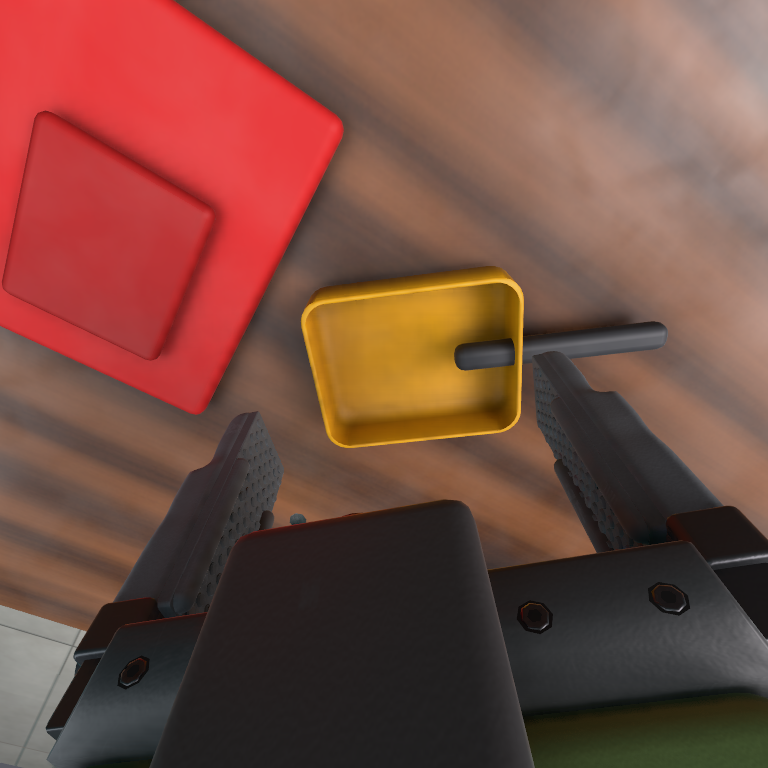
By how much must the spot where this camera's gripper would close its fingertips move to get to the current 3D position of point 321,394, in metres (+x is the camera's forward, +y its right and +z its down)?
(0.028, -0.032, -0.007)

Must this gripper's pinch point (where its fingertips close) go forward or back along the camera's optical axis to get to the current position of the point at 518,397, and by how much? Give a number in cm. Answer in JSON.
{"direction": "forward", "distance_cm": 2.8}

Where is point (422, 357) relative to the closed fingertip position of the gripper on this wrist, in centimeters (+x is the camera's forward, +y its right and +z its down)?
(4.1, 1.2, -2.4)

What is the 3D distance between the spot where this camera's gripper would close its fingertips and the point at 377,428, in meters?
0.050

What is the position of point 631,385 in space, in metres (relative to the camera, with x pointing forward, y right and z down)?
(0.208, 0.117, 0.001)

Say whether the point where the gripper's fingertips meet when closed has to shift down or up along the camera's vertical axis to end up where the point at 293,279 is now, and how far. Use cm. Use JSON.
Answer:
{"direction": "up", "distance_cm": 5.5}

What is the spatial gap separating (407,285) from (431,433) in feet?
0.224

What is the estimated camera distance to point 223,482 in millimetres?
123

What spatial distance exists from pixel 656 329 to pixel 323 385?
13.7 cm

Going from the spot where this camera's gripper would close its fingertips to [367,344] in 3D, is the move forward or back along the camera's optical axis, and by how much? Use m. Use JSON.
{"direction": "forward", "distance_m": 0.038}

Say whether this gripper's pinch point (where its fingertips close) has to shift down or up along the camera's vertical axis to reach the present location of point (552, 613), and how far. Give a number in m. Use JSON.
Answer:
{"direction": "down", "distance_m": 0.020}

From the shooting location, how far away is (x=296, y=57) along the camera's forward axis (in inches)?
5.77

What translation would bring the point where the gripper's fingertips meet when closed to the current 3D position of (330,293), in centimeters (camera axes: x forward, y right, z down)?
(1.3, -2.6, -4.7)

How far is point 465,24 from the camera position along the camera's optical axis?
5.60 inches

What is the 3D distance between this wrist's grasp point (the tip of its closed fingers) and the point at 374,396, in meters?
0.052

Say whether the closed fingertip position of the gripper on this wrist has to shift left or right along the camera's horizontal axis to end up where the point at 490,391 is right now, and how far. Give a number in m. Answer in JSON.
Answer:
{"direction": "right", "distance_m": 0.045}

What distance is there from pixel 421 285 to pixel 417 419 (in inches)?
2.73

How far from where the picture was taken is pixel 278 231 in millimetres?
162

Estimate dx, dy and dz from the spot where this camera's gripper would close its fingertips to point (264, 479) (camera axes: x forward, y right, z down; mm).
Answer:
(-10, -45, 20)

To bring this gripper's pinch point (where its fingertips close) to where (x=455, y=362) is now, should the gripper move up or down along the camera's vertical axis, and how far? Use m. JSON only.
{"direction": "up", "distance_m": 0.021}
